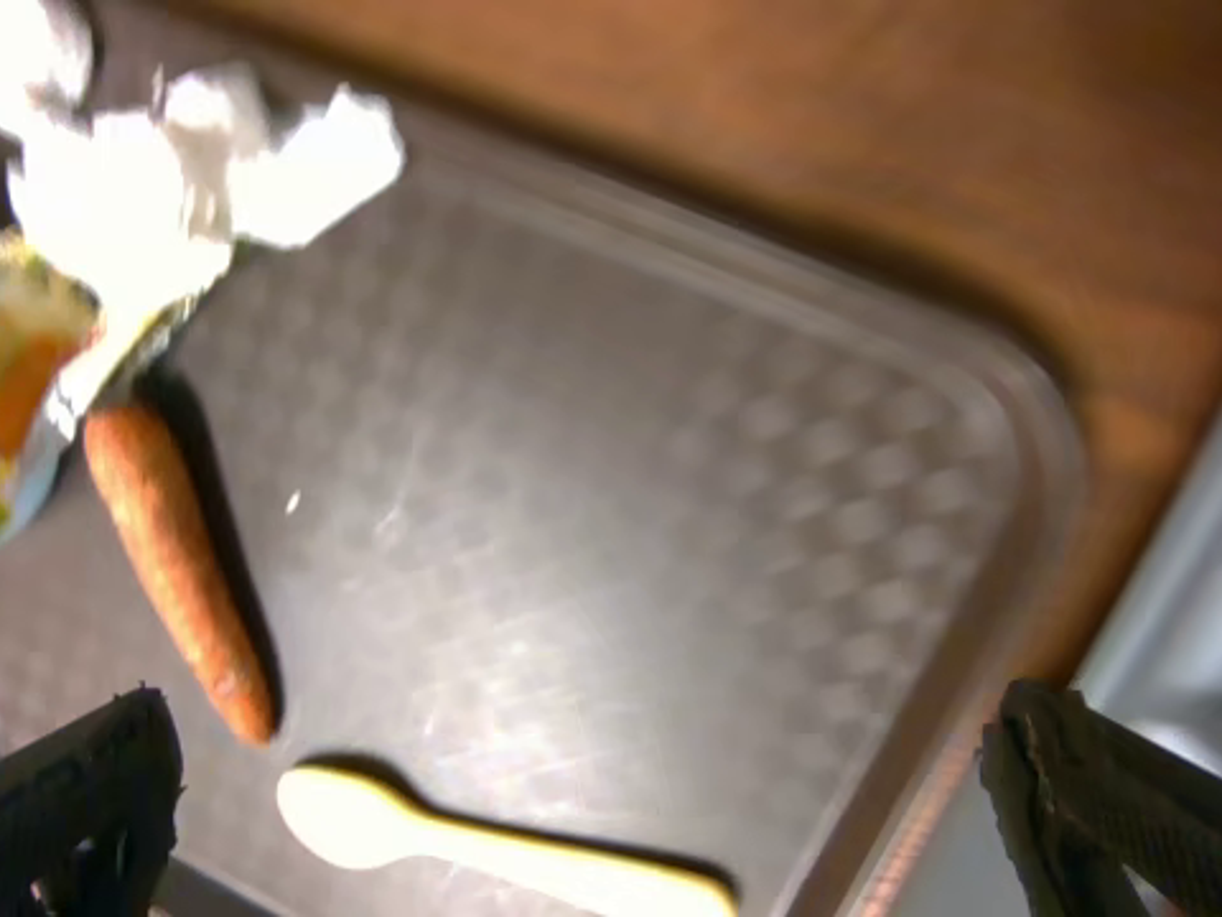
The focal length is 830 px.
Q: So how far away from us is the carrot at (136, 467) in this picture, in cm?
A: 26.0 cm
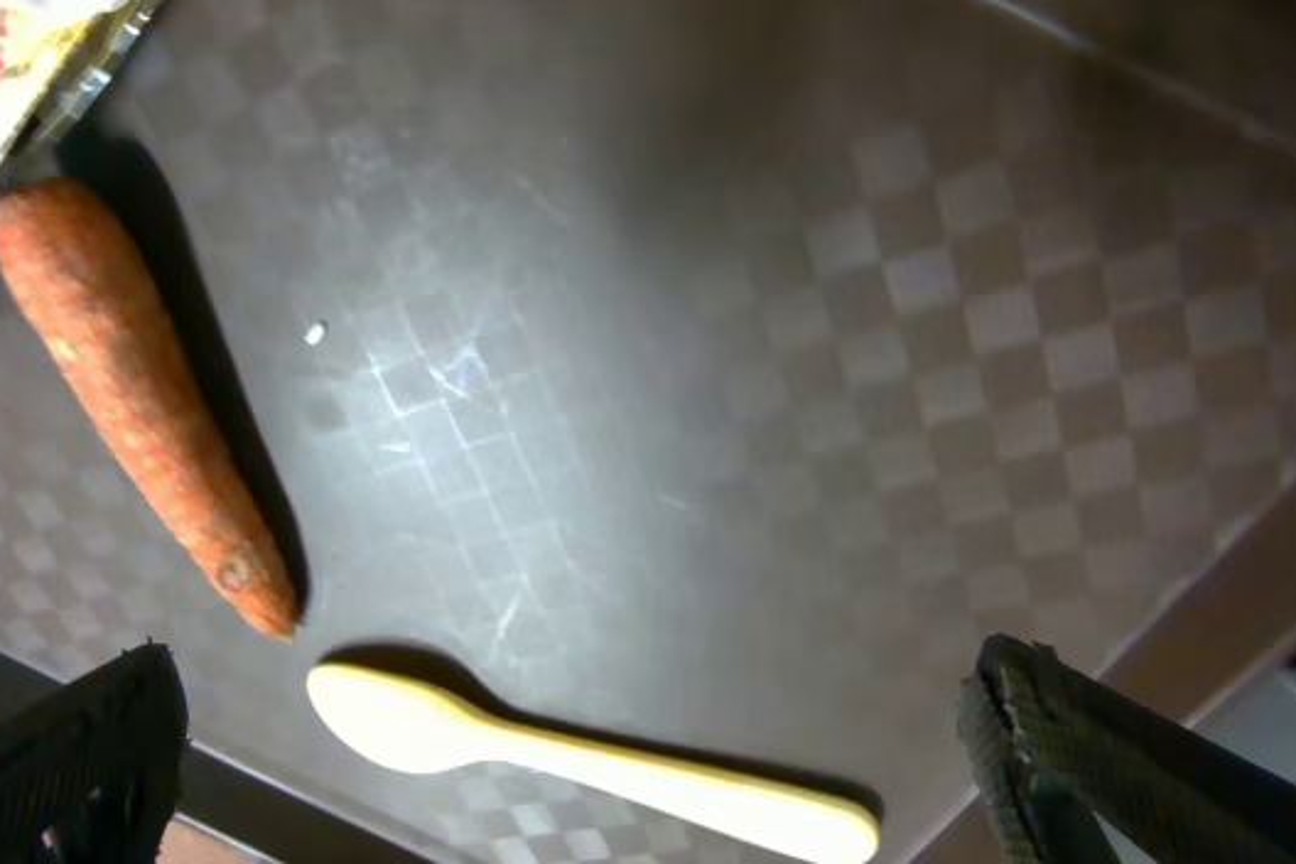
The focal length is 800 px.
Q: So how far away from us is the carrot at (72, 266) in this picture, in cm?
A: 16.5 cm
